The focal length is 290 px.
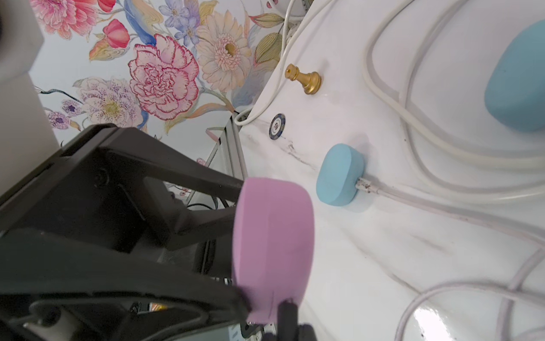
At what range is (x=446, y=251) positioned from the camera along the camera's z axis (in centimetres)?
20.2

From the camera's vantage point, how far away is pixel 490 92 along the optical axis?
0.592 feet

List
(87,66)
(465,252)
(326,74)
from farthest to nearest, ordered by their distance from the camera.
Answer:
(87,66), (326,74), (465,252)

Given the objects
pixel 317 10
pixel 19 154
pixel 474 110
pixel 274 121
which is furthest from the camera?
pixel 274 121

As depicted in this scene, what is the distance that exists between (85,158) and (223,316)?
8.8cm

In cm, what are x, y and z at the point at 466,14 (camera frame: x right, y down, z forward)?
(15.7, -11.7, 23.9)

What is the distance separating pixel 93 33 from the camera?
0.502 meters

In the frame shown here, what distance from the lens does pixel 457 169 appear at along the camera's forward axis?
0.211 metres

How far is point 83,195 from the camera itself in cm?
12.4

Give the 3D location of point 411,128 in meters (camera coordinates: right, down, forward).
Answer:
(0.121, -0.034, 0.252)

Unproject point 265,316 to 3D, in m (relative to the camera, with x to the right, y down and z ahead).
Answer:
(-0.002, 0.045, 0.094)

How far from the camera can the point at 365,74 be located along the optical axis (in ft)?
1.024

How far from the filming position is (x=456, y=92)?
0.746 ft

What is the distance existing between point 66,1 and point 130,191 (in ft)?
1.590

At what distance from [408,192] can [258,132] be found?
320mm

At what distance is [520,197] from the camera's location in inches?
6.63

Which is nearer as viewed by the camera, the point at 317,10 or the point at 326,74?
the point at 326,74

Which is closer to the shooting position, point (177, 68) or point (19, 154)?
point (19, 154)

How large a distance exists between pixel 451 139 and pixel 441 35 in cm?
9.3

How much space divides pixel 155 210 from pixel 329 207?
209 millimetres

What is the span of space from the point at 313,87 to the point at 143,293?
1.129 feet

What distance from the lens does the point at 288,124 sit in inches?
17.13

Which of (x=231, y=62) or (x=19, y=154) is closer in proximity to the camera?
(x=19, y=154)
